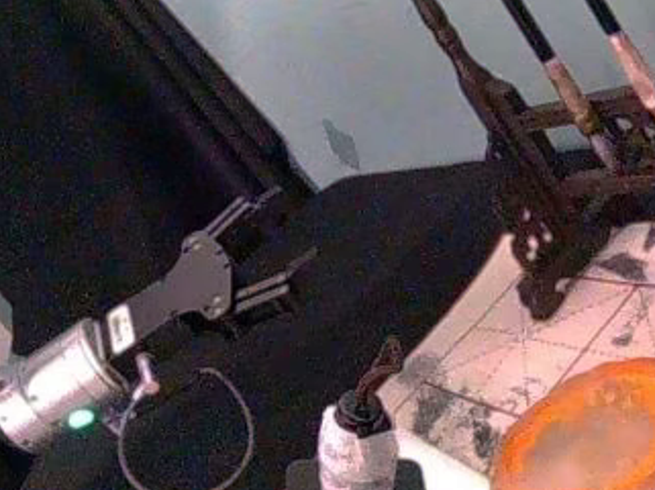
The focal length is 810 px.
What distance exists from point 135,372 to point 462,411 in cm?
20.5

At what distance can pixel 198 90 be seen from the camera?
1.04 meters

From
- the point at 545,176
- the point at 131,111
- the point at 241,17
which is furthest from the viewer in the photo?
the point at 131,111

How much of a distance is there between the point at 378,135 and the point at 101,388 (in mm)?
473

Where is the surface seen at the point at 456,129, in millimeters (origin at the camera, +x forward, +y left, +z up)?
(751, -120, 108)

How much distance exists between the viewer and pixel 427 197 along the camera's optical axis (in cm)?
76.2

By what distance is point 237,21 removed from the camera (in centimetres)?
90.8

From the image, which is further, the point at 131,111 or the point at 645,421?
the point at 131,111

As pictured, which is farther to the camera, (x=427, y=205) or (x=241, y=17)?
(x=241, y=17)

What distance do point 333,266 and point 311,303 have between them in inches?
2.18

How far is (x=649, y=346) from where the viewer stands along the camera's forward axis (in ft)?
1.29

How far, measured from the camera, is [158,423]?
737mm

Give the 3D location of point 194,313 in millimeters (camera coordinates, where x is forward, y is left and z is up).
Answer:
(493, 81, -42)

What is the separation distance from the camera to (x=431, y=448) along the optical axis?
44.6 cm

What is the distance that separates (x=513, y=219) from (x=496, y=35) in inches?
8.07

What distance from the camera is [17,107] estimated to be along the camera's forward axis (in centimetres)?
97.4

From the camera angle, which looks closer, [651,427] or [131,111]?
[651,427]

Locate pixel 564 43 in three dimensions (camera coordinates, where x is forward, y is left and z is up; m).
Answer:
(0.560, -0.165, 0.141)

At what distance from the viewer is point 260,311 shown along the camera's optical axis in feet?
1.58

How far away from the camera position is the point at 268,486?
0.53 m

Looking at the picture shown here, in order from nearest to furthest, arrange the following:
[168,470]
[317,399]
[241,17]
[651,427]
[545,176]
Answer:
[651,427]
[545,176]
[317,399]
[168,470]
[241,17]

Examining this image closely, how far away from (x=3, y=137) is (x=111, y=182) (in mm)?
139

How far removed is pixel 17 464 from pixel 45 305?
0.50 meters
